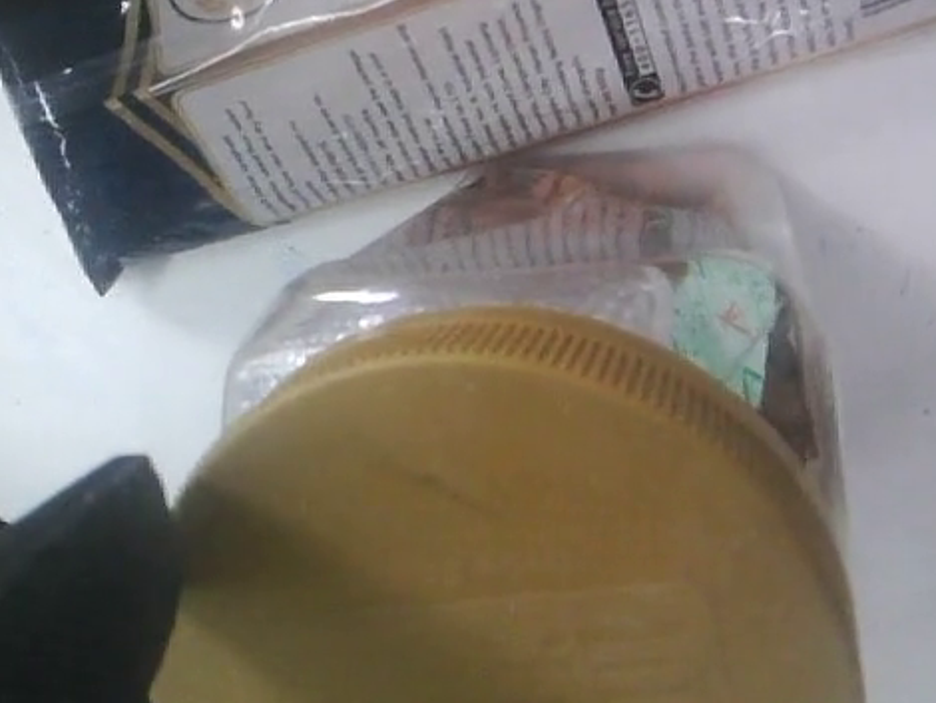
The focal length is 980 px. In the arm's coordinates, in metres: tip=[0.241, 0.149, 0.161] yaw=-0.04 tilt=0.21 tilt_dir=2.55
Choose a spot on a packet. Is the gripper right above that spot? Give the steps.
Packet: pixel (554, 0)
Going straight down, the gripper lands at: (565, 532)
Error right in the picture ≈ -0.026 m
Error up in the picture ≈ 0.064 m
Picture right, in the arm's axes = (cos(yaw), sin(yaw)) = (cos(-0.04), sin(-0.04)) = (0.999, -0.040)
Picture up, in the arm's axes = (-sin(yaw), cos(yaw)) = (0.040, 0.999)
Move = error right × picture right + error up × picture up = -0.026 × (0.999, -0.040) + 0.064 × (0.040, 0.999) = (-0.023, 0.065) m
New position = tip + move = (0.241, 0.149) + (-0.023, 0.065) = (0.218, 0.214) m
Length of the move = √((-0.023)² + 0.065²) = 0.069 m
Lined up (within 0.02 m)? 0.069 ≥ 0.02, so no
